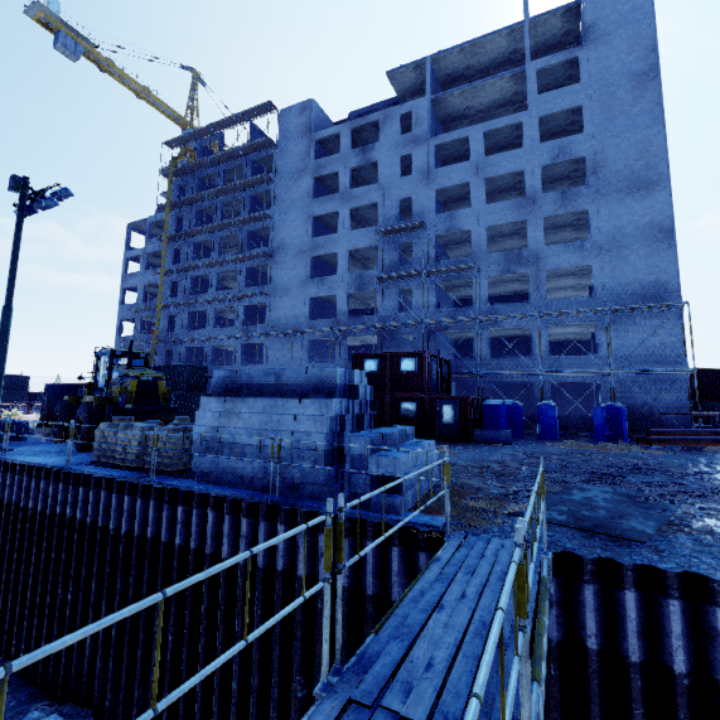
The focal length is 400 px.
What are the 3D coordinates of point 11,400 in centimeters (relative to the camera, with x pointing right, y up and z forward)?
(-5288, -605, 6068)

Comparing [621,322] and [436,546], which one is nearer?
[436,546]

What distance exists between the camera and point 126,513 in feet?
34.7

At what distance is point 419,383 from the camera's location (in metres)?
23.9

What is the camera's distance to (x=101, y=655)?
34.2ft

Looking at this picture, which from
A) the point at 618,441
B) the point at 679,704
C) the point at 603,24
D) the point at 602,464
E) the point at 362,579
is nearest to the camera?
the point at 679,704

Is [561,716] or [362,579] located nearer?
[561,716]

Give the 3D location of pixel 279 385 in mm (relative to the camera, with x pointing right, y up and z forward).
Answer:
(-2106, -639, 10461)

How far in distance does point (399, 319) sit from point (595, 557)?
2806 centimetres

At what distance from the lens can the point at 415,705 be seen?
302 cm

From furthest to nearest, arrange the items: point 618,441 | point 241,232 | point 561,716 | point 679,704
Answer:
point 241,232 → point 618,441 → point 561,716 → point 679,704

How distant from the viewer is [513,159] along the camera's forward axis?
30568 mm

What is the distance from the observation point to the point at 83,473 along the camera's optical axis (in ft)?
38.3

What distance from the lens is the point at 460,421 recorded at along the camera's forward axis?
2268 cm

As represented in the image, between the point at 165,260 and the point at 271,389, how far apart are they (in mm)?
40266

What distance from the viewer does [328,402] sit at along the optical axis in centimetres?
907

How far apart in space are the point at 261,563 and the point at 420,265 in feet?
92.5

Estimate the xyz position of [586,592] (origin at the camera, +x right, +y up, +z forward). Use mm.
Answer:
(3300, -3371, 6064)

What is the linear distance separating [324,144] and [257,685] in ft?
142

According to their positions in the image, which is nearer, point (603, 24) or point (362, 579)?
point (362, 579)

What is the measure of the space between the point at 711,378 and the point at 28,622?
140 ft

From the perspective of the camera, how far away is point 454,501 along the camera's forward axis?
30.0ft

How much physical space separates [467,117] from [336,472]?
38374mm
